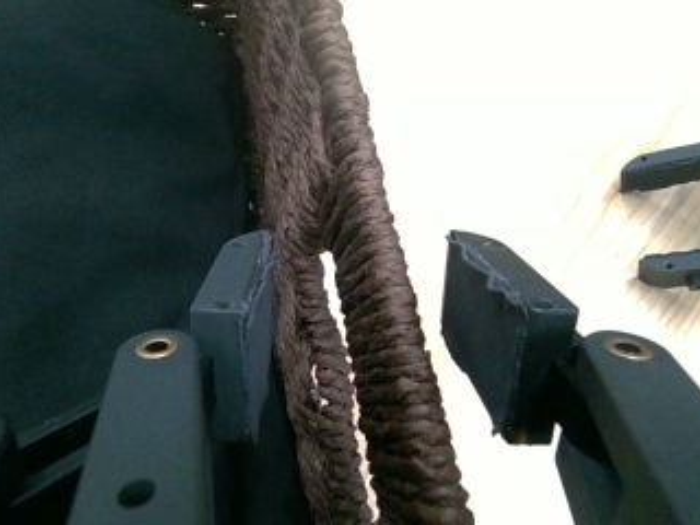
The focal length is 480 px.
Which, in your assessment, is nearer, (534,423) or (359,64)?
(534,423)

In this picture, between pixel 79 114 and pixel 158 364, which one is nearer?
pixel 158 364

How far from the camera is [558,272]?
9.71 inches

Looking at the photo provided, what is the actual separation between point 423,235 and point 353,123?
0.470ft

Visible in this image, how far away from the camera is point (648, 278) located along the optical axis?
0.251 m

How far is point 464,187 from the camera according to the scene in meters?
0.252

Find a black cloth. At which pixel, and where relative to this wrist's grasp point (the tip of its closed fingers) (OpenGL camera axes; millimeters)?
(14, 173), offset (-112, 31, -36)

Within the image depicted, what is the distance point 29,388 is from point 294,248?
0.292ft

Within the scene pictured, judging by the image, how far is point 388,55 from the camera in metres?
0.274

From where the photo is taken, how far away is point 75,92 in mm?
162

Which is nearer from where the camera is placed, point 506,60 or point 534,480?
point 534,480

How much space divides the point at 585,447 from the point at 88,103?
17.8 cm

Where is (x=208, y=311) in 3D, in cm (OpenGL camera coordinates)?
(-2.2, -0.8, -7.3)

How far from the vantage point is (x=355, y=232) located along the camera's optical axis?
3.80 inches

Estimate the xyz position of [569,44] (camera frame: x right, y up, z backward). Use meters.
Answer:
(0.139, 0.139, -0.312)

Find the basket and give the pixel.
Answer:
[287, 108]

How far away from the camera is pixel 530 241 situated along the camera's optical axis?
0.817 feet

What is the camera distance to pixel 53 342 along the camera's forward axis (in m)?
0.139

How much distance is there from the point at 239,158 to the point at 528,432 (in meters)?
0.144
